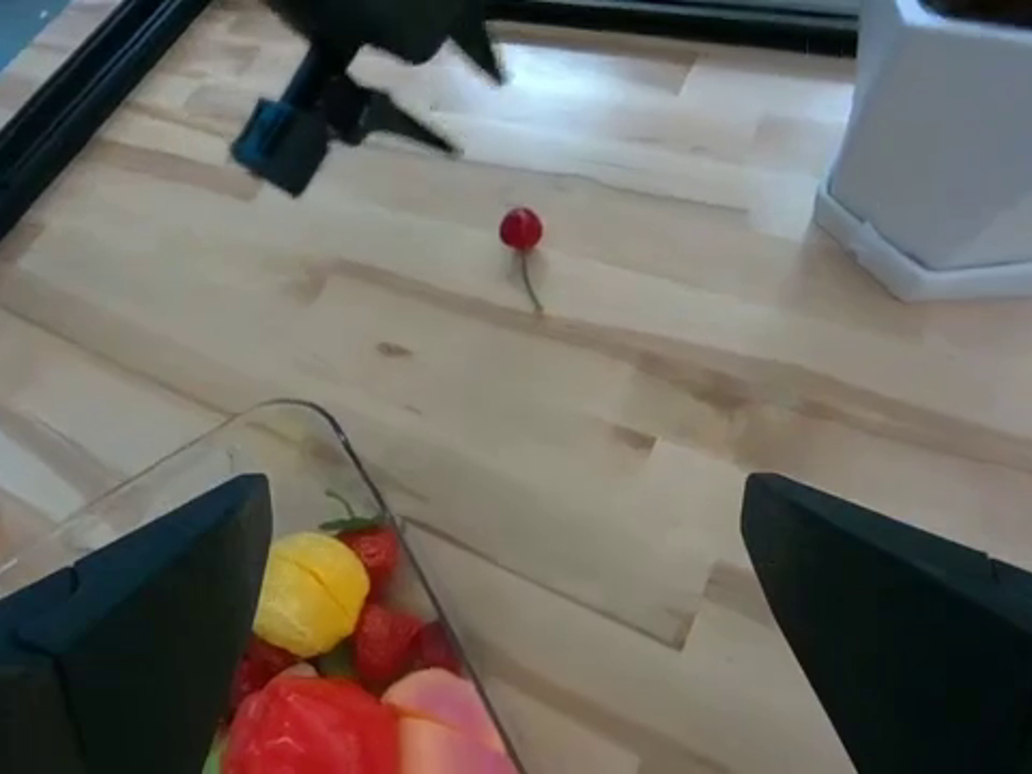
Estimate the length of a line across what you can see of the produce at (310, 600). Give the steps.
Actual span ≈ 4.7 cm
Endpoints: (298, 653), (327, 536)
Apparent span = √((327 - 298)² + (653 - 536)²) = 121 px
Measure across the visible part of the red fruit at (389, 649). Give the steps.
Actual span ≈ 2.7 cm
Endpoints: (352, 638), (412, 656)
Apparent span = √((412 - 352)² + (656 - 638)²) = 63 px
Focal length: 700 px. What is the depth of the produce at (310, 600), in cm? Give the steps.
Distance from the camera = focal length · actual span / apparent span = 700 · 4.7 / 121 = 27.2 cm
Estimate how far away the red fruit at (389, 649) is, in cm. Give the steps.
Distance from the camera = focal length · actual span / apparent span = 700 · 2.7 / 63 = 30.0 cm
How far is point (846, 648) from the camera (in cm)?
8.5
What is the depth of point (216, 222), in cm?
49.5
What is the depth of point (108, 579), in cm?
7.0
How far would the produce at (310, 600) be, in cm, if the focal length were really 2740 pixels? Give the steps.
Distance from the camera = focal length · actual span / apparent span = 2740 · 4.7 / 121 = 106.4 cm
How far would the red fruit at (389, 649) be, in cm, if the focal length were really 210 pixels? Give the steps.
Distance from the camera = focal length · actual span / apparent span = 210 · 2.7 / 63 = 9.0 cm
